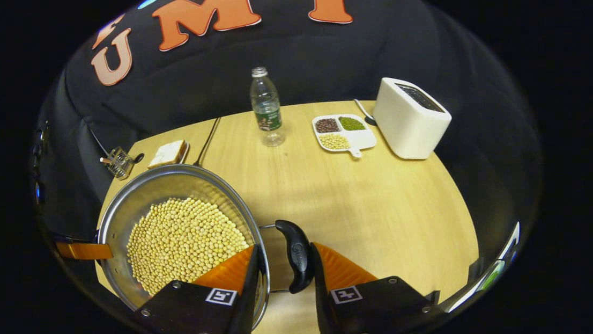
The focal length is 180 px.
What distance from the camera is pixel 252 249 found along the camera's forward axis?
4.91 inches

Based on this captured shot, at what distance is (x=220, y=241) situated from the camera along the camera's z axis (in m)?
0.174

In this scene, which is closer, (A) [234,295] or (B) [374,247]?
(A) [234,295]

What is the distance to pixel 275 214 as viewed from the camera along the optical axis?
0.920 ft

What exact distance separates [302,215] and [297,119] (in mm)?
325

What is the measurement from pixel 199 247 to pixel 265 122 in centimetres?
29.9

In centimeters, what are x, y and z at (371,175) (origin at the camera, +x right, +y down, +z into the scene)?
(14.9, 1.9, 31.9)

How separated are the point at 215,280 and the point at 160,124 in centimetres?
78.2

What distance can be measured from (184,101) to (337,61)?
23.09 inches

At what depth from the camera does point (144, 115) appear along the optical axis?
49.1cm

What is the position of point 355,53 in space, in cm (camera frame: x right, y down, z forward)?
(22.4, -46.0, 46.5)

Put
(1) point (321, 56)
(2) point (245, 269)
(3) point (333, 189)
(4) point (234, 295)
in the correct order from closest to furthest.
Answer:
(4) point (234, 295) < (2) point (245, 269) < (3) point (333, 189) < (1) point (321, 56)

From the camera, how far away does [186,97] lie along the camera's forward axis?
49.9 centimetres

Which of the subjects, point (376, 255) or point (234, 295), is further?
point (376, 255)

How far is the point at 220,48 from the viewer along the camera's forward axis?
0.380m

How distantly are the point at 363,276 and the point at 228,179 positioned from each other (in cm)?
33.3

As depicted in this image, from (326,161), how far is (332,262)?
0.894 feet

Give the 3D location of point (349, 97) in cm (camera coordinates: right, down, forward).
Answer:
(22.0, -32.0, 62.7)

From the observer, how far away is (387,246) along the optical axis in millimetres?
223

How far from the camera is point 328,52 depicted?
45.6 centimetres

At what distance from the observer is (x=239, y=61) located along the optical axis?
0.436 metres

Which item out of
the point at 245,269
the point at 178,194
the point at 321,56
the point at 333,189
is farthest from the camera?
the point at 321,56
